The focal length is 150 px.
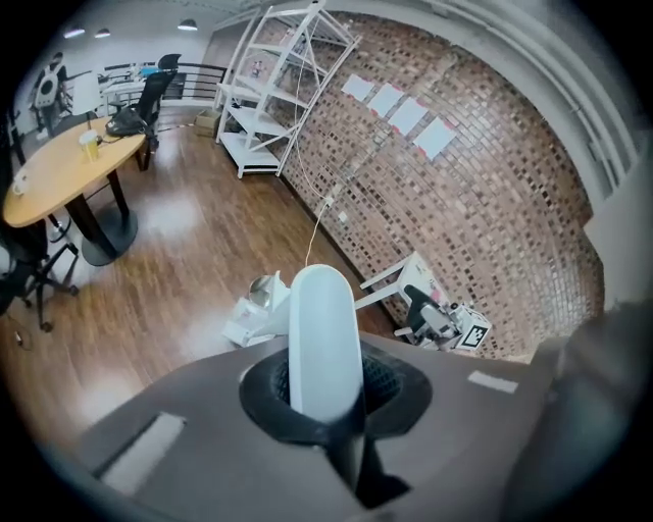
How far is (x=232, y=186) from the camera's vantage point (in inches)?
56.89

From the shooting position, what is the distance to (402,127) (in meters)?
0.97

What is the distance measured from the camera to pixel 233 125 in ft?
6.60

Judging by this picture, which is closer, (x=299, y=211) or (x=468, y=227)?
(x=468, y=227)

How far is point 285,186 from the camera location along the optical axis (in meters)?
1.95

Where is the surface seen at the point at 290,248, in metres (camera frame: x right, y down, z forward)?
(-0.379, -0.077, 1.487)

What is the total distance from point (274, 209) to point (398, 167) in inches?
51.31

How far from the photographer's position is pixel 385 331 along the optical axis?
62.55 inches

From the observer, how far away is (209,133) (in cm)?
156.7

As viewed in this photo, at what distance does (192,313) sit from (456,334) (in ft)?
4.11

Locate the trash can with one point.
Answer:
(267, 290)

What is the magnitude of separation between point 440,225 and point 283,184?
75.01 inches

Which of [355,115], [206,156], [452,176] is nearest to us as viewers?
[452,176]

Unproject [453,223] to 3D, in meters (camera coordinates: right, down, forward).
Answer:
(0.994, -0.258, 1.024)

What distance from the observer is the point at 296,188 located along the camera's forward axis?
1.86 m

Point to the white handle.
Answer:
(324,331)

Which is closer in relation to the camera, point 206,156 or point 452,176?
point 452,176

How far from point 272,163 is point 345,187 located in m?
1.06

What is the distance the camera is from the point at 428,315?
23.4cm

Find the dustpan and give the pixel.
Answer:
(248, 322)
